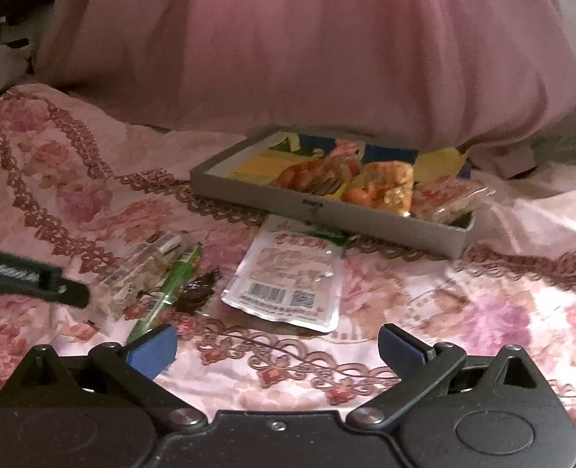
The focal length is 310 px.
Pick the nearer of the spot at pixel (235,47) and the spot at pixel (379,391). the spot at pixel (379,391)
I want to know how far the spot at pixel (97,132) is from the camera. 53.0 centimeters.
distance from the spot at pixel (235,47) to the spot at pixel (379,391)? Estimated: 73.2 centimeters.
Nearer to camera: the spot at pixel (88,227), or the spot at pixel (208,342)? It looks like the spot at pixel (208,342) is nearer.
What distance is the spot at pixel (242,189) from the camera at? 38.1 centimeters.
